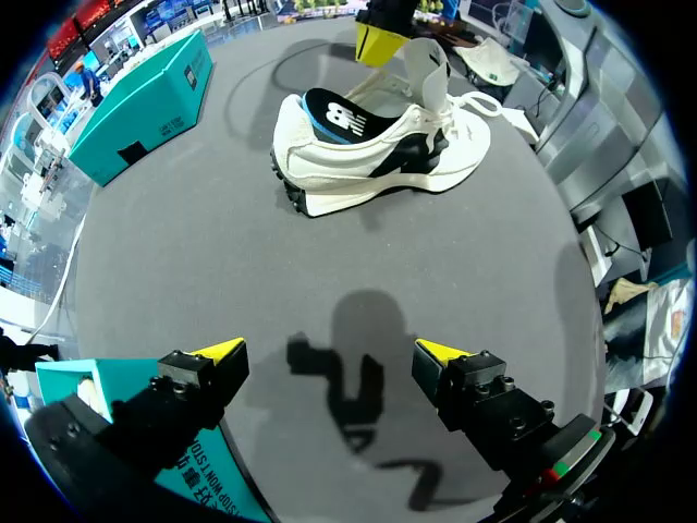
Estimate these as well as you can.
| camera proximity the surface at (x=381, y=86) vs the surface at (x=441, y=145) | the surface at (x=381, y=86) |
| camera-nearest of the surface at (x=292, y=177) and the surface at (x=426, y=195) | the surface at (x=292, y=177) |
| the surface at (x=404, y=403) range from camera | 0.194 m |
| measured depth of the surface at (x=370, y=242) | 0.244 m |
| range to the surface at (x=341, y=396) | 0.198 m |
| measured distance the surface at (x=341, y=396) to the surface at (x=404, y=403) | 0.065 m |
